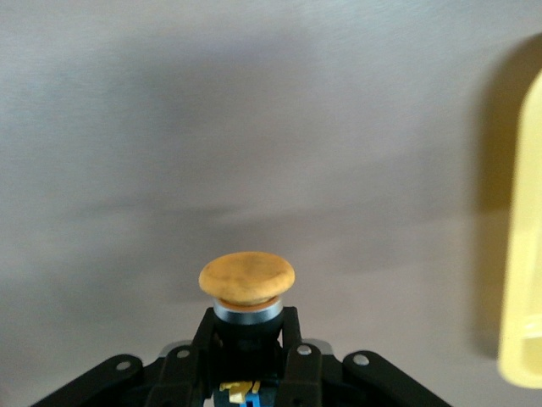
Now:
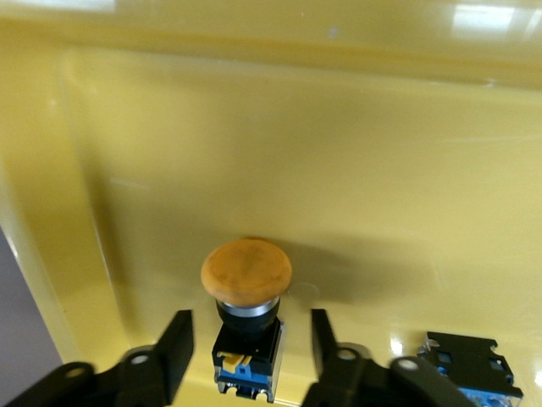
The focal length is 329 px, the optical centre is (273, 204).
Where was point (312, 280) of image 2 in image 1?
out of view
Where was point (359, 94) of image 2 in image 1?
out of view
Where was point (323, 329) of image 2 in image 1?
on the gripper
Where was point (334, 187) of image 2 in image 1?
out of view
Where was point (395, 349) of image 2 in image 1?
out of view
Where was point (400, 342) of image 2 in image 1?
out of view
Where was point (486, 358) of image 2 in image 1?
out of view
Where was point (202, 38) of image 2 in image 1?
out of view
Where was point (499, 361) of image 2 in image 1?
out of view
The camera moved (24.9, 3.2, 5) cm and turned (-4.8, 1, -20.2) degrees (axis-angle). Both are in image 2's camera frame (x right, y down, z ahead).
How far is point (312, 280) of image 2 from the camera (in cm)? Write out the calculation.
Match in image 1: out of view, so can't triangulate
Depth ≈ 16.3 cm
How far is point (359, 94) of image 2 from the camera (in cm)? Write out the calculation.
Match in image 1: out of view, so can't triangulate
Depth ≈ 11.5 cm
